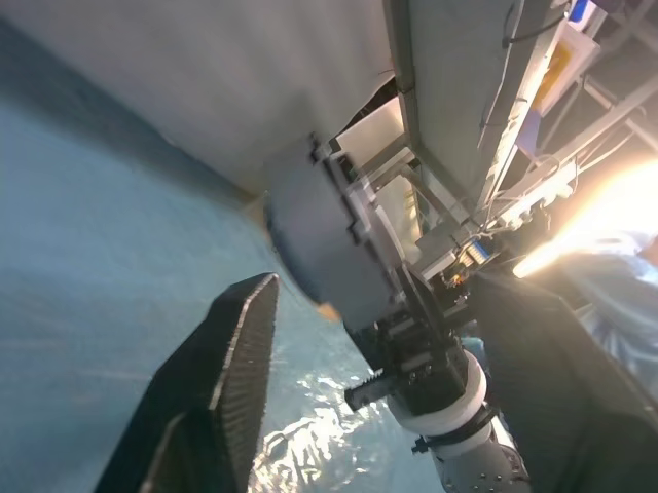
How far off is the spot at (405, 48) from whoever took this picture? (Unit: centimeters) approximately 62.2 centimeters
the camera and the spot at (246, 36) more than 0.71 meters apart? no
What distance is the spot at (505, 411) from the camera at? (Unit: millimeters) approximately 84 millimeters
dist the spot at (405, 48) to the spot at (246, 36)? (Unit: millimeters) approximately 241 millimeters
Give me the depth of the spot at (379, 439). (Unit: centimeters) approximately 53.5 centimeters
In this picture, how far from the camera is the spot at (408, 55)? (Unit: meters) approximately 0.642 meters
